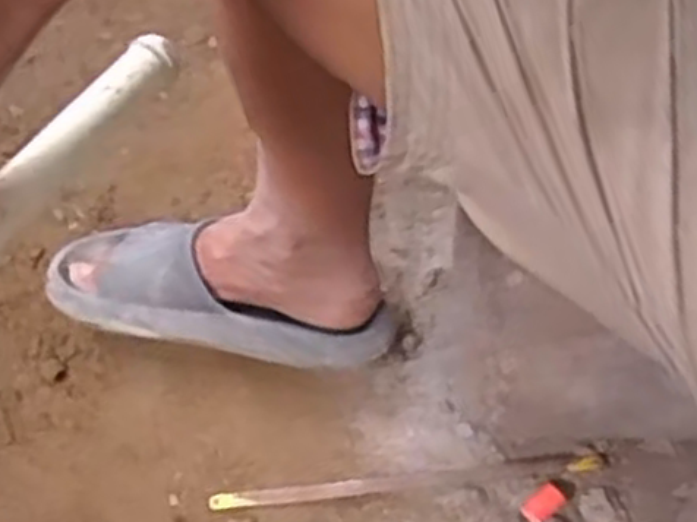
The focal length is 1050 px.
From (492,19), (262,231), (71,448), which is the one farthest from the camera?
(71,448)

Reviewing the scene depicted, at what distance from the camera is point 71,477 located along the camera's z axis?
32.95 inches

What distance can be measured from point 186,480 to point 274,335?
0.482 ft

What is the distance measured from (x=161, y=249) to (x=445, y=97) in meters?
0.41

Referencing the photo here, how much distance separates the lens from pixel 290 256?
2.499 ft

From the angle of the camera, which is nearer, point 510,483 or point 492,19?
point 492,19

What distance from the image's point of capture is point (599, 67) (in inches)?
17.59

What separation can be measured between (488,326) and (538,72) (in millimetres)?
259

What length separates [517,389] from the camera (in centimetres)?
67.9

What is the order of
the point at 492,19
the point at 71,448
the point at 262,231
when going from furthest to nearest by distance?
1. the point at 71,448
2. the point at 262,231
3. the point at 492,19

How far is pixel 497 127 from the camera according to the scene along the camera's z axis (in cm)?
46.7

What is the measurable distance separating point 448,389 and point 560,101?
408 millimetres

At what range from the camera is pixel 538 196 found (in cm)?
49.7

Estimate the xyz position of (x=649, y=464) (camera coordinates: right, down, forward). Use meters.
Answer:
(0.234, 0.158, 0.816)

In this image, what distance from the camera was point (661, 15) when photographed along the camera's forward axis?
443 mm

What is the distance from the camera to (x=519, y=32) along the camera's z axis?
1.410 feet

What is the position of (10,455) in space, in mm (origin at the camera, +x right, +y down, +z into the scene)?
(-275, 158, 849)

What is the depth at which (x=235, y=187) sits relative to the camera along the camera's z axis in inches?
36.79

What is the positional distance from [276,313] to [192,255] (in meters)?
0.08

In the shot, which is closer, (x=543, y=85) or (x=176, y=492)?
(x=543, y=85)

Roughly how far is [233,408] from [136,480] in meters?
0.10

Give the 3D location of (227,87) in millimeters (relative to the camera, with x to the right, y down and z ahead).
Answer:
(-110, -158, 965)

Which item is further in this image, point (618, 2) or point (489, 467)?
point (489, 467)
